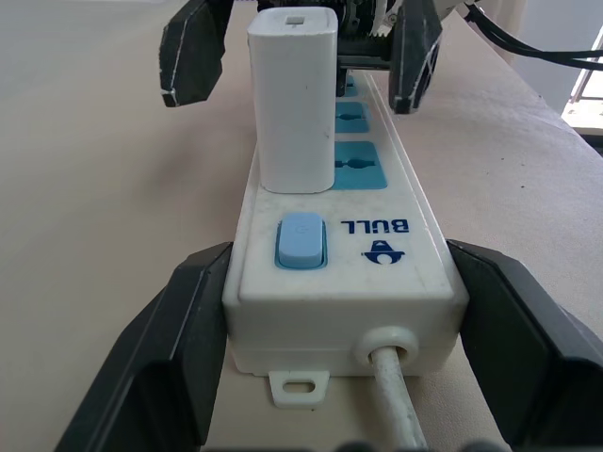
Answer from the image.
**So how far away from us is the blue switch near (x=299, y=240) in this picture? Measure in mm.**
~95 millimetres

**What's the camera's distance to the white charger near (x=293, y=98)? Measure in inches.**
~3.8 inches

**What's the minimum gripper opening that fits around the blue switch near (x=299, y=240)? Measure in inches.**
~0.5 inches

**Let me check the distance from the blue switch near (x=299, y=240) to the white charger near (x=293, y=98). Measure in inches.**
~1.5 inches

